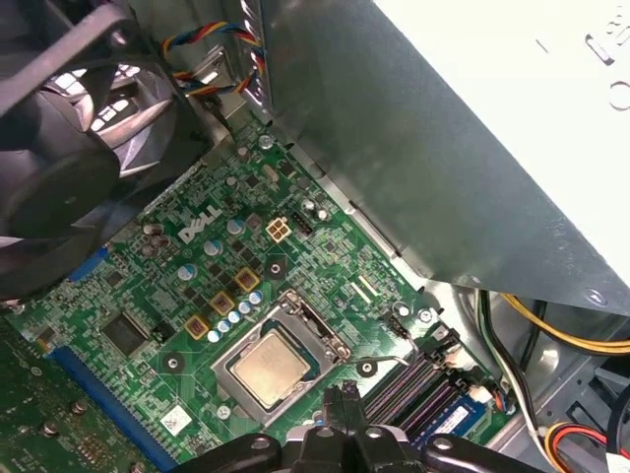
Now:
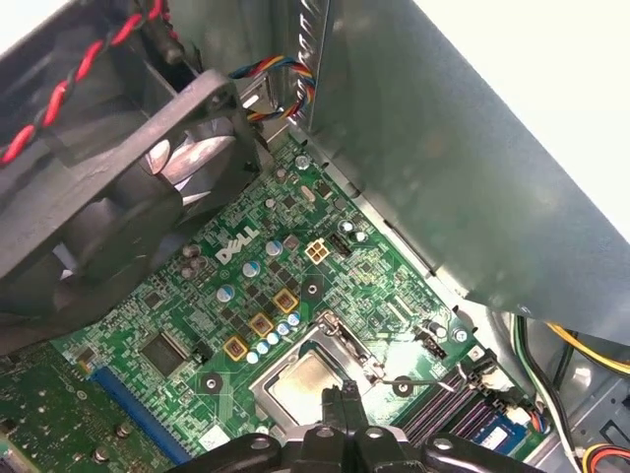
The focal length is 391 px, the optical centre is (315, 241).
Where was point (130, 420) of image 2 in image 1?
[88, 398]
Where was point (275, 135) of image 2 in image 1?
[233, 112]
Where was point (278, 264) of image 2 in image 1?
[241, 243]
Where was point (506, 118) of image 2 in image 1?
[413, 59]
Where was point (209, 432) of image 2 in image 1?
[170, 412]
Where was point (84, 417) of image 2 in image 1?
[36, 392]
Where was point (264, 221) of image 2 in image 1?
[227, 200]
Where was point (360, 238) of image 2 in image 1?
[322, 217]
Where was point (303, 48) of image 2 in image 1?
[248, 15]
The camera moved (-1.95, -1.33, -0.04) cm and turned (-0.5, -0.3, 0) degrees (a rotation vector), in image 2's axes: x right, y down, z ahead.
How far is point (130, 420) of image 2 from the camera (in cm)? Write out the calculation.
Match in image 1: (88, 398)
Lens distortion: small
Corrected for the turn = (88, 398) rotated by (0.5, 0.3, 0) degrees = (92, 394)
Parallax in x = 92 − 130 = -38 px
Pixels from centre = 92 − 315 = -223 px
Depth = (focal length × move right − pixels from centre × move ahead) ÷ parallax = (391 × (-1.95) − (-223) × (-0.04)) ÷ (-38) = (-762.45 − 8.92) ÷ (-38) = -771.37 ÷ (-38) = 20.3 cm
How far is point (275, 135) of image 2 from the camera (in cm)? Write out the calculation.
Match in image 1: (233, 112)
Lens distortion: small
Corrected for the turn = (233, 112) rotated by (0.5, 0.3, 0) degrees = (235, 108)
Parallax in x = 235 − 275 = -40 px
Pixels from centre = 235 − 315 = -80 px
Depth = (focal length × move right − pixels from centre × move ahead) ÷ parallax = (391 × (-1.95) − (-80) × (-0.04)) ÷ (-40) = (-762.45 − 3.2) ÷ (-40) = -765.65 ÷ (-40) = 19.1 cm
